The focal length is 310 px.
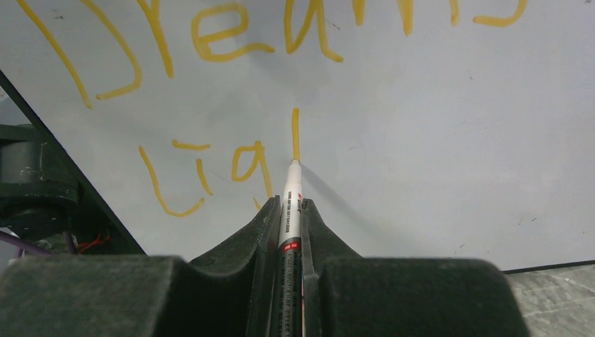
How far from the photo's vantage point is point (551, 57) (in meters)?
0.157

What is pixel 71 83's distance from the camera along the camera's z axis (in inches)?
6.20

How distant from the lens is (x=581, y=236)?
0.249m

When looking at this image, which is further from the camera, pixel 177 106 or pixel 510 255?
pixel 510 255

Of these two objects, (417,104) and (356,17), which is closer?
(356,17)

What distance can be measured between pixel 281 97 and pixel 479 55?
0.345 ft

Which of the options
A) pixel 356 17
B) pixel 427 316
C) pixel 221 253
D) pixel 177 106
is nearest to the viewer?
pixel 427 316

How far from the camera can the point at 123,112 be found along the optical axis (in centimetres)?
16.9

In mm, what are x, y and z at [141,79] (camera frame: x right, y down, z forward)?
(-85, -46, 158)

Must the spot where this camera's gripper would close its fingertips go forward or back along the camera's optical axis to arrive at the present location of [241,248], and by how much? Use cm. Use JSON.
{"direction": "back", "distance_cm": 6.3}

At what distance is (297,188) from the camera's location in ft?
0.528

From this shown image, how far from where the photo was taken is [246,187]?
0.674 feet

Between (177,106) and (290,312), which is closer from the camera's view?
(290,312)

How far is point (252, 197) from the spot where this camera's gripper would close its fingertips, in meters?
0.069

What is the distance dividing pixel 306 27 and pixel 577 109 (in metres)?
0.165

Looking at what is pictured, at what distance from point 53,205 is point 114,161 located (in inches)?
4.89

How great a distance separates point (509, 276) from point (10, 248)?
0.560m

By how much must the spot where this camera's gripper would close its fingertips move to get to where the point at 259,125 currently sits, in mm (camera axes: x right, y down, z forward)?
(-19, -43, 28)

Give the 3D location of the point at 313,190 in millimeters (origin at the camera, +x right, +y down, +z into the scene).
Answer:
(7, 16, 209)

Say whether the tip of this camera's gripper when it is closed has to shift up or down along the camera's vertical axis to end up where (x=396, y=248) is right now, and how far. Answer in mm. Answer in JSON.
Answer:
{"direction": "down", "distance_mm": 48}

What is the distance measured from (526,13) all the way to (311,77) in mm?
107

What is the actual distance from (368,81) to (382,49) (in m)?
0.017

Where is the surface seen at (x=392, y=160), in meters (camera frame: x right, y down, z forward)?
(0.057, -0.004, 0.195)

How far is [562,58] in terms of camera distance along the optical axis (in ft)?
0.518

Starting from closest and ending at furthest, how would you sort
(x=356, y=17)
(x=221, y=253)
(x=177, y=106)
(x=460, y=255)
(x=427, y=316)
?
(x=427, y=316), (x=221, y=253), (x=356, y=17), (x=177, y=106), (x=460, y=255)

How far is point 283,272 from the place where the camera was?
0.104 m

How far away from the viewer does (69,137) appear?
177mm
